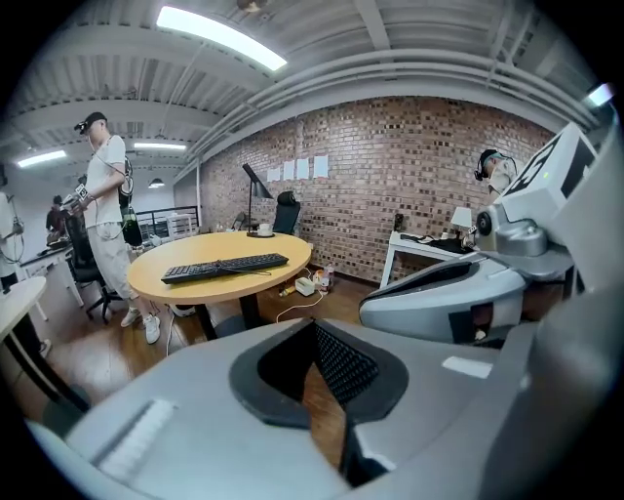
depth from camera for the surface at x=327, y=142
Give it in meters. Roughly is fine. Looks like 1.74 meters.
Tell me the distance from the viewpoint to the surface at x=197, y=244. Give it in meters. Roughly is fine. Approximately 0.80 meters.
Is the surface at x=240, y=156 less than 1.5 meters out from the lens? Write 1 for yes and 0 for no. 0
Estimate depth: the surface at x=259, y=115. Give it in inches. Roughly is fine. It's roughly 88 inches from the lens.
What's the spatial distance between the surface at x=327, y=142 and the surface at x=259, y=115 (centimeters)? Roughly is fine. The distance is about 175 centimeters.
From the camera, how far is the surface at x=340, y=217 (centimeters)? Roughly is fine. Approximately 190 centimeters.
